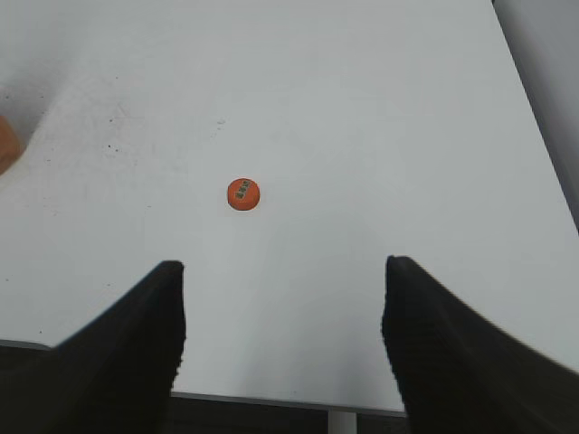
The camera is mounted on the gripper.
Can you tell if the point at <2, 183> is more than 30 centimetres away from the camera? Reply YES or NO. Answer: YES
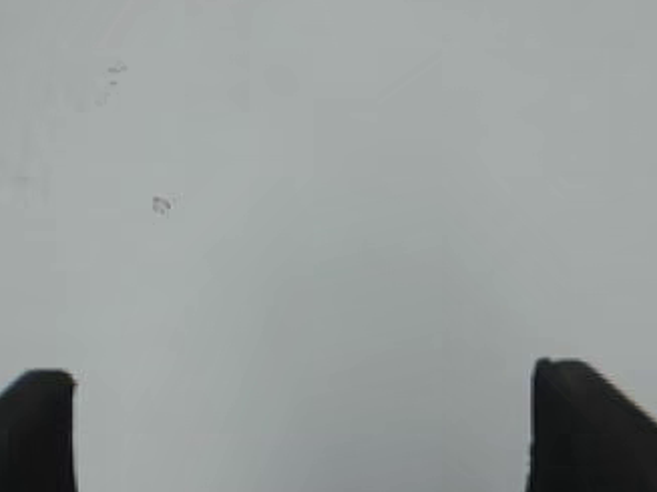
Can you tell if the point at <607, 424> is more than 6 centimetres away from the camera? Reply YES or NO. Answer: YES
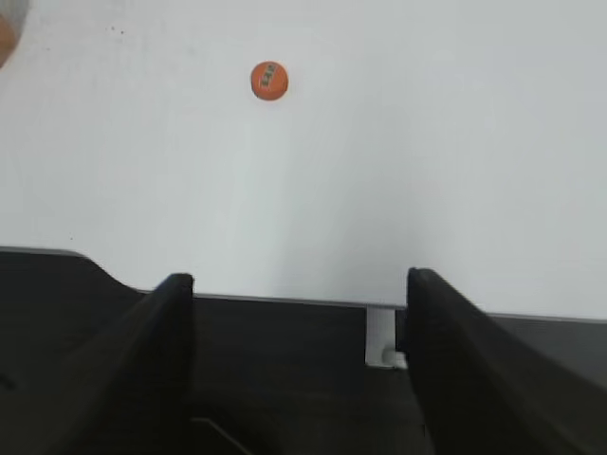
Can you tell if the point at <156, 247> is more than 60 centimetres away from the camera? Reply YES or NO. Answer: NO
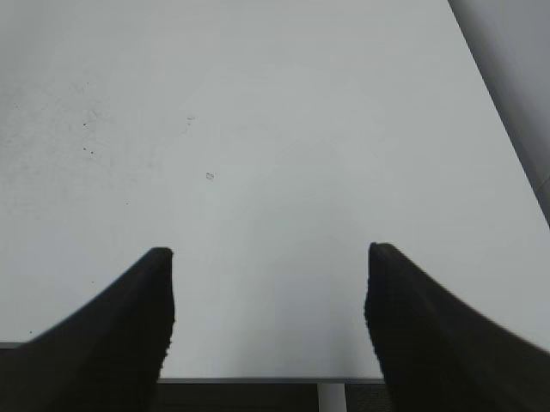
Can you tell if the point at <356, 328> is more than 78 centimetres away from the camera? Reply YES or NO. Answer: NO
